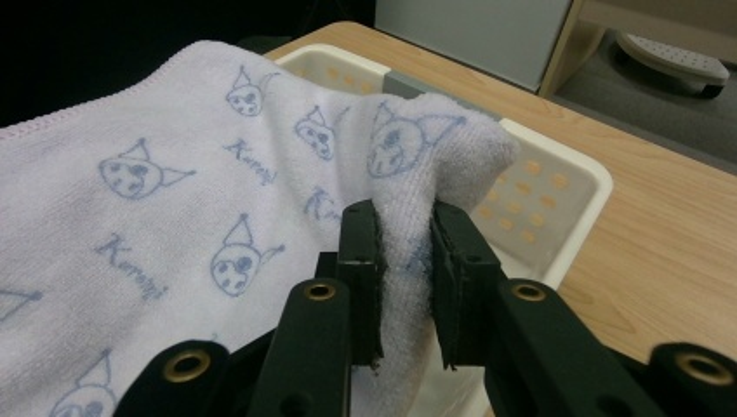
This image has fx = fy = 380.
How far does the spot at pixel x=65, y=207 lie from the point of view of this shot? 10.4 centimeters
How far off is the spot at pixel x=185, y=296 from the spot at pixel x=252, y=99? 9.2 centimeters
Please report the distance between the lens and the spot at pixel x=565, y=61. 129.3 centimeters
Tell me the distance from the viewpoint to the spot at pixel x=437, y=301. 8.6 centimeters
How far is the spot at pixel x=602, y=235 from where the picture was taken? 26.0 centimeters
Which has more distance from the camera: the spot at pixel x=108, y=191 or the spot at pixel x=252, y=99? the spot at pixel x=252, y=99
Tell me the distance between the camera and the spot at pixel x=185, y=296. 10.6 centimeters
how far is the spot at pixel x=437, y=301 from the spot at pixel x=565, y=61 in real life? 147.5 centimeters
